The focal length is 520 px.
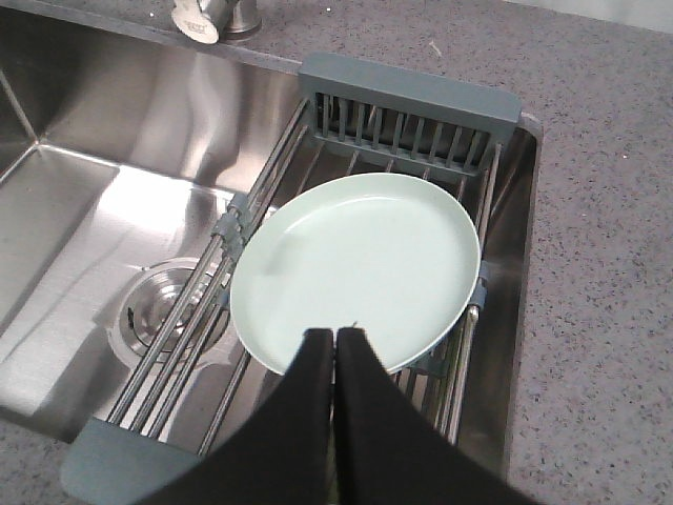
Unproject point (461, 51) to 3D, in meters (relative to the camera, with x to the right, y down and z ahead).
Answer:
(0.116, -0.177, 0.490)

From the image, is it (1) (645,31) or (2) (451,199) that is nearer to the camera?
(2) (451,199)

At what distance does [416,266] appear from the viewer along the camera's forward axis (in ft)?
1.23

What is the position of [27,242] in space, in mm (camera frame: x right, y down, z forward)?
(-349, 5, 583)

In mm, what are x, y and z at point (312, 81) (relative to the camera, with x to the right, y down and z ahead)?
(-22, -138, 457)

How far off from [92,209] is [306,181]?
30.0cm

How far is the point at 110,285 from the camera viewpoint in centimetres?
55.8

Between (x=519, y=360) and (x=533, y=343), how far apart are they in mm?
17

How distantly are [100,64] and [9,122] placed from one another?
18.1cm

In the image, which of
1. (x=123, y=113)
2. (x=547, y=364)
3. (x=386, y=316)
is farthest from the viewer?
(x=123, y=113)

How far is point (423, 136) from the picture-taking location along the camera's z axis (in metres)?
0.47

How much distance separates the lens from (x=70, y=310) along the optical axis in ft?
1.77

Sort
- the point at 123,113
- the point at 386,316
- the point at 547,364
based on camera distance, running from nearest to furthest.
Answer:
the point at 547,364 < the point at 386,316 < the point at 123,113

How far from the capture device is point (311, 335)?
4.36 inches

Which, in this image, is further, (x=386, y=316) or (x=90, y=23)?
(x=90, y=23)

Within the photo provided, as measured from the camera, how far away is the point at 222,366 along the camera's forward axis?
49.3cm

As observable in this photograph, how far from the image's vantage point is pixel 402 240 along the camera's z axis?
394mm

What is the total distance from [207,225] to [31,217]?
207mm

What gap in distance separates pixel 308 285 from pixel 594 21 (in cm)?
41.3

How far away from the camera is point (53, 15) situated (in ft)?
1.66

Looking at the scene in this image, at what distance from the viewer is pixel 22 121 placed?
0.63 m

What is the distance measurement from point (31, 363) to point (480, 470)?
545 millimetres

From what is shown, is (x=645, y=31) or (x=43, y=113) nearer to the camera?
(x=645, y=31)
